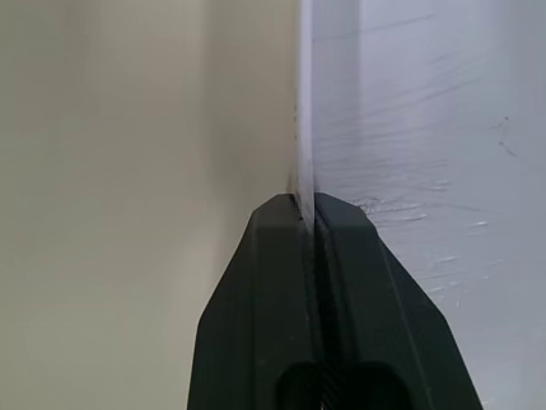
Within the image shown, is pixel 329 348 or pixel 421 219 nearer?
pixel 329 348

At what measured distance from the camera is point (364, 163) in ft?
0.344

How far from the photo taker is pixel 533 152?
110mm

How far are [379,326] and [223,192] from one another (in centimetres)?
5.8

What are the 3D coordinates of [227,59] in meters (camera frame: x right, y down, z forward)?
(-0.010, -0.032, 0.109)

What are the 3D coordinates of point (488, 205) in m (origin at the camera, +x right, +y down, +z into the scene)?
(0.046, 0.000, 0.109)

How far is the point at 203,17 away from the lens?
0.108m

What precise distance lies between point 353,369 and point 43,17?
98mm

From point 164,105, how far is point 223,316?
0.061 meters

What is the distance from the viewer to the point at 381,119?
105mm

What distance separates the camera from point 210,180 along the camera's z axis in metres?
0.113

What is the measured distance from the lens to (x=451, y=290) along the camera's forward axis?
11.1cm

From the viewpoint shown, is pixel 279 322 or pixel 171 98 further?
pixel 171 98

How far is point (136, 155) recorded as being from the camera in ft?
0.372

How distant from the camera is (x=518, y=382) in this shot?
0.112 meters

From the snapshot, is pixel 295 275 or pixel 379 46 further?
pixel 379 46

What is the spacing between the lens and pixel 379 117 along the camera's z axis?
10.5 cm

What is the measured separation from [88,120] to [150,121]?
0.047 ft

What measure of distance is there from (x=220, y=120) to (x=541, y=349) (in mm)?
86

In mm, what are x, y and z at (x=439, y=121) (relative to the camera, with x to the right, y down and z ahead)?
(35, -18, 107)
